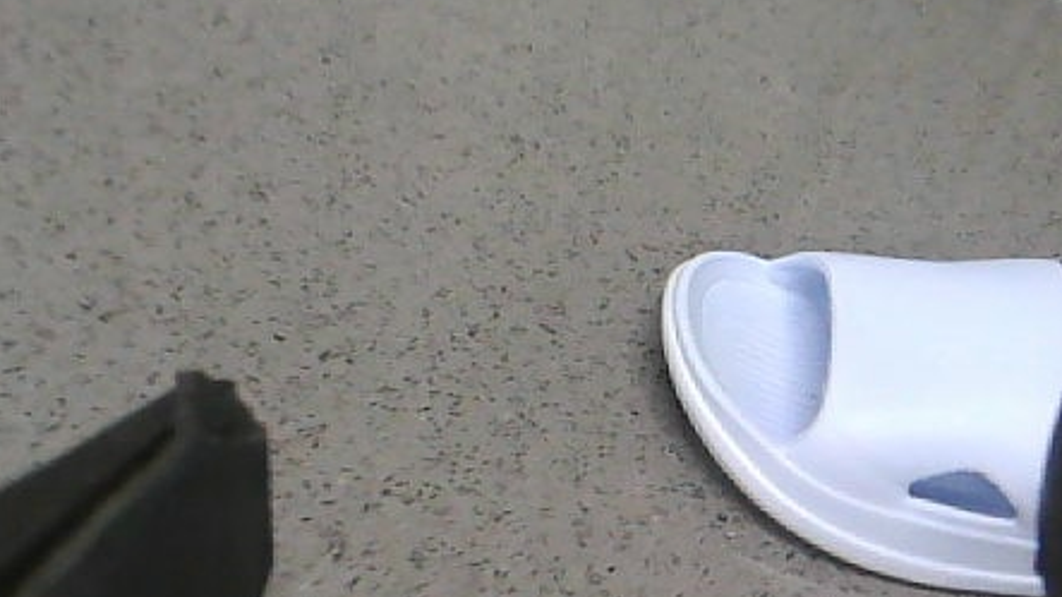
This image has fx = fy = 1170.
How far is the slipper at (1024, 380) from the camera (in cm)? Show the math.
Real span ~ 9.9 cm
Edge pixels: (1018, 593), (1029, 259)
Span in the image = sqrt((1029 - 1018)**2 + (593 - 259)**2) = 334 px
Distance = focal length * real span / span in the image = 1170 * 9.9 / 334 = 34.7 cm
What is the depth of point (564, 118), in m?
0.465
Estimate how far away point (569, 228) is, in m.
0.415
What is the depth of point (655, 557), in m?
0.321
